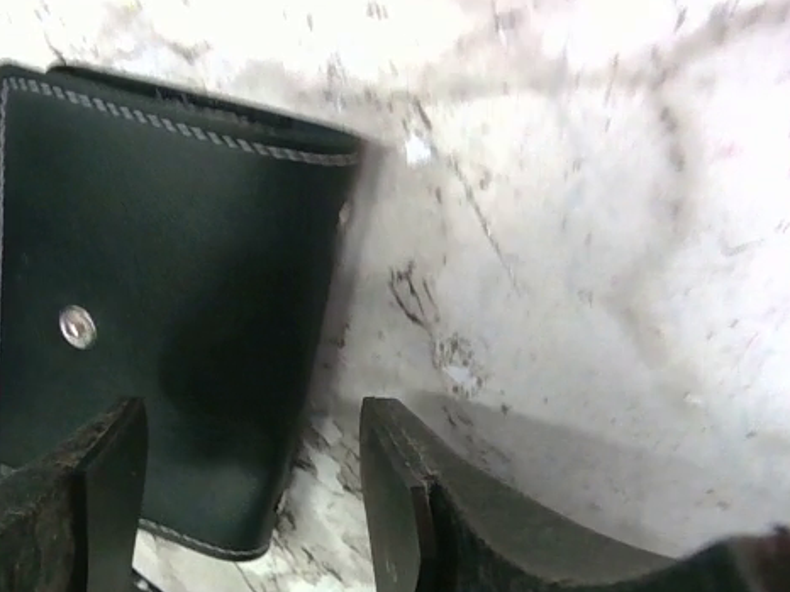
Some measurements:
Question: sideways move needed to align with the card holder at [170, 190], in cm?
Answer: 1.6 cm left

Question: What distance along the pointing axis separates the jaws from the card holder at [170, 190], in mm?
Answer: approximately 32 mm

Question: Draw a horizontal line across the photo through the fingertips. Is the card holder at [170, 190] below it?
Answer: no

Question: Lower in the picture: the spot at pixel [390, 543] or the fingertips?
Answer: the spot at pixel [390, 543]

